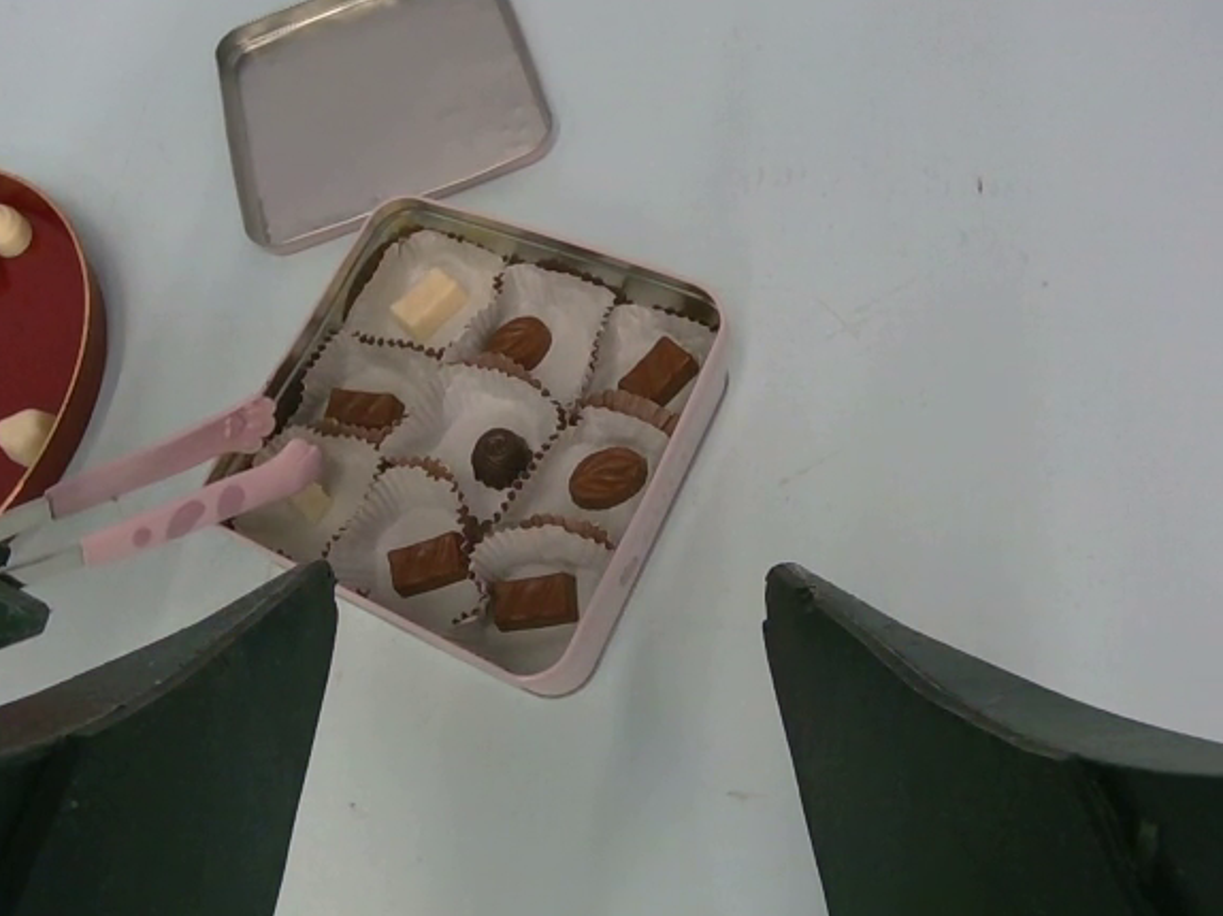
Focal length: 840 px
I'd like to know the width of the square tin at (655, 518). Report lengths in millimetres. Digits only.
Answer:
186
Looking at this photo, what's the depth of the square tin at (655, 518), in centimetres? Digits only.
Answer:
34.8
